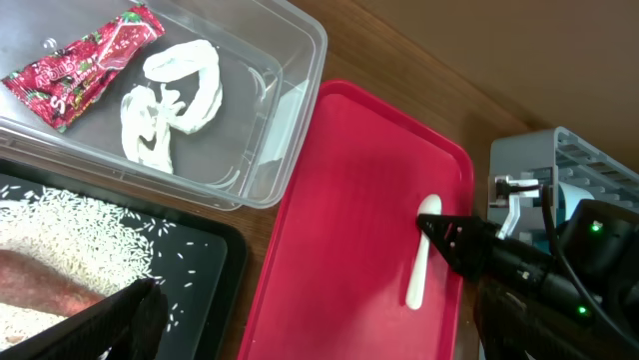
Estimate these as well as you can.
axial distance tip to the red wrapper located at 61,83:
21.2 cm.
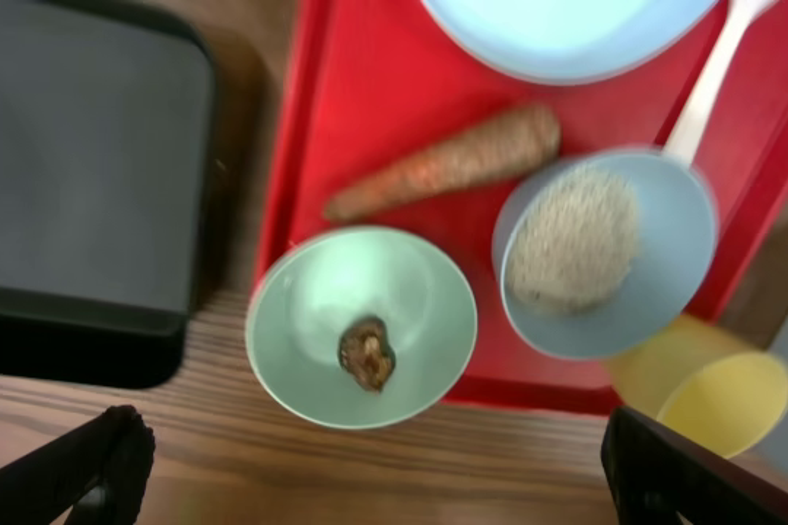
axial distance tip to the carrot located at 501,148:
16.2 cm.
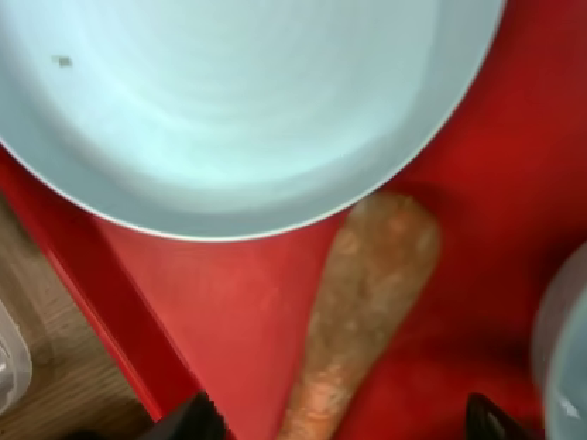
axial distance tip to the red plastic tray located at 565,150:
9.1 cm.
